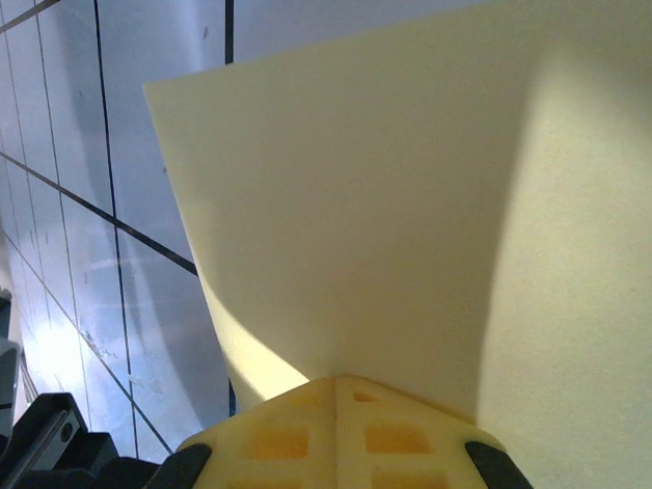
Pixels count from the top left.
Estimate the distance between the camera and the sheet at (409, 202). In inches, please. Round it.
I'd estimate 3 inches.

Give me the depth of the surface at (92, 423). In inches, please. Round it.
I'd estimate 12 inches.

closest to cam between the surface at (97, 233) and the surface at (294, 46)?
Going with the surface at (294, 46).

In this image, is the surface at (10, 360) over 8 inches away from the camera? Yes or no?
no

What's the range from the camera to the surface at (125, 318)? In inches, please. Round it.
That's 8 inches.

